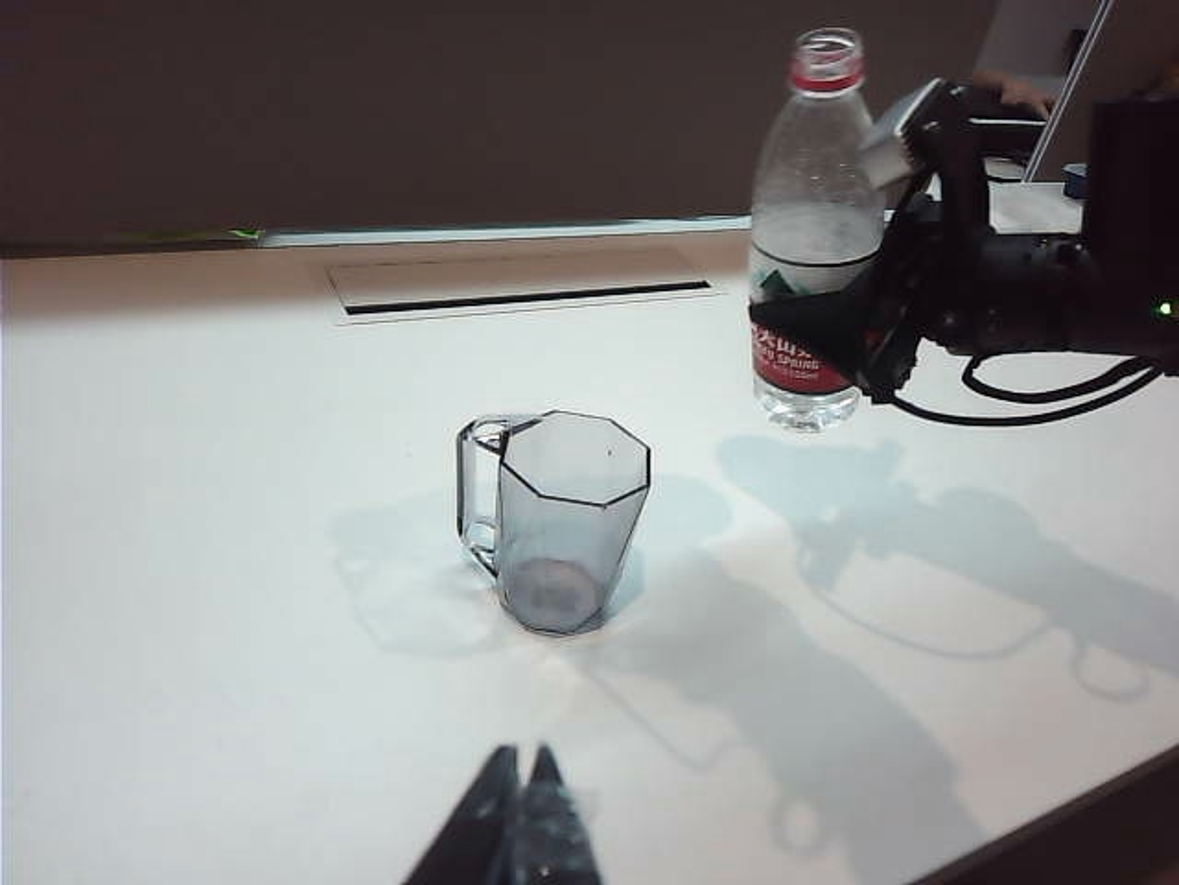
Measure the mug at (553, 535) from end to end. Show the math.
True span ~ 12.3 cm
Opposite edges: (553, 412), (553, 633)
Apparent span = 633 - 412 = 221 px
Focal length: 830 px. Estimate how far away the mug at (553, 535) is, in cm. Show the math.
Depth = focal length * true span / apparent span = 830 * 12.3 / 221 = 46.2 cm
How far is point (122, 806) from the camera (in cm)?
35.6
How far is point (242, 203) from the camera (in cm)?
77.4
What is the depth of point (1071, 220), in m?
1.122
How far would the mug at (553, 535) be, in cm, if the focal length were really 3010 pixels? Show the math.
Depth = focal length * true span / apparent span = 3010 * 12.3 / 221 = 167.5 cm
